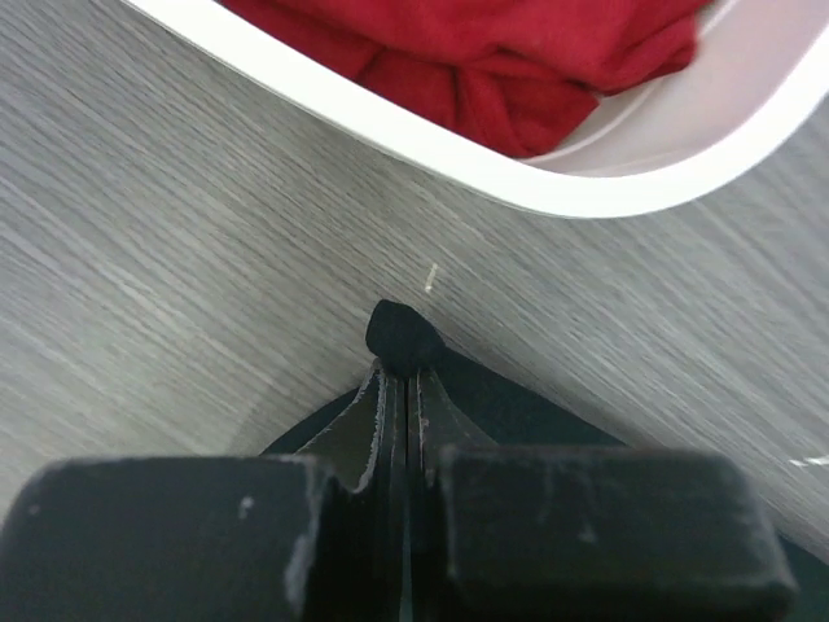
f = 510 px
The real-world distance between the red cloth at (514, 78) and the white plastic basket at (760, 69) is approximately 0.07 m.
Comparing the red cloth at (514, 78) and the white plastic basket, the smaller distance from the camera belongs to the white plastic basket.
